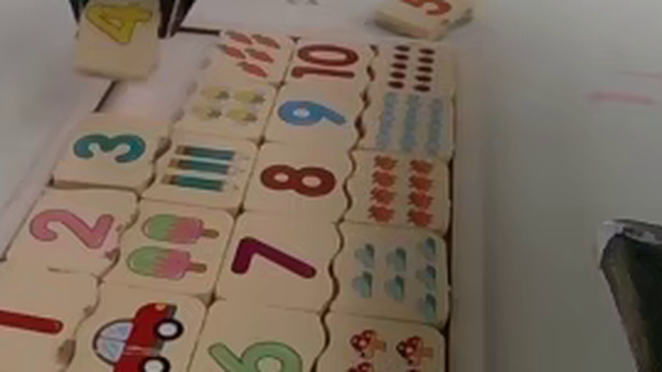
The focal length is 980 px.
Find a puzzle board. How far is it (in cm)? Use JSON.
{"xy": [244, 282], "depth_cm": 24.4}
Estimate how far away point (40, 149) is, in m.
0.300
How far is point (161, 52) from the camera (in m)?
0.351
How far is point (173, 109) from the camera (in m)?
0.316
